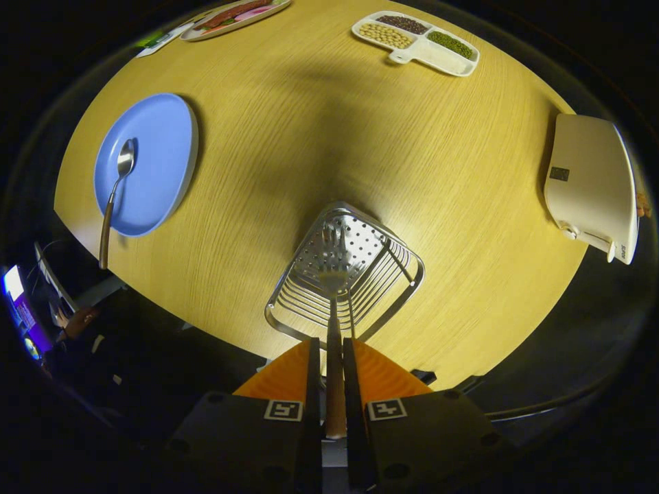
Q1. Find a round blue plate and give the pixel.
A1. (162,158)

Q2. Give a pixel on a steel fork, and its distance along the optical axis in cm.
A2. (333,274), 22.7 centimetres

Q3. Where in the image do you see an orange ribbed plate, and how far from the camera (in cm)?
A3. I can't find the orange ribbed plate in this picture.

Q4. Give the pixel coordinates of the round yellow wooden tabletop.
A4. (313,130)

